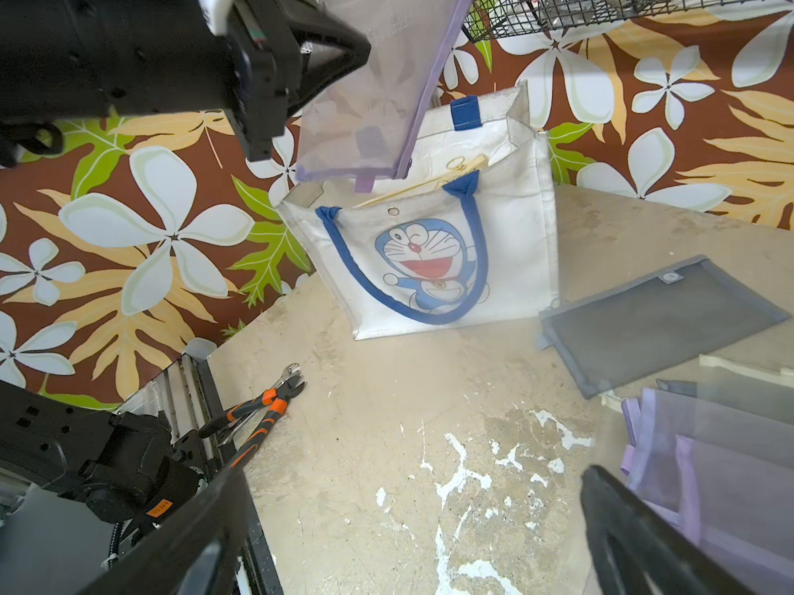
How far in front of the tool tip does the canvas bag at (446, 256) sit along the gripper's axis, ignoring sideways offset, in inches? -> About 12.8in.
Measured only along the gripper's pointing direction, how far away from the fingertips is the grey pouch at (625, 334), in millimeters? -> About 283mm.
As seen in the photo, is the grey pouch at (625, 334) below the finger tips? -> No.
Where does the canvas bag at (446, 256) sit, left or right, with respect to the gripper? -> Right.
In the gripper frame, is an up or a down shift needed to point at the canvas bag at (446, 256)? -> Down.
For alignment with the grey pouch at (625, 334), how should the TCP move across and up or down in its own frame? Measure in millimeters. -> Right by 255mm; down by 133mm.
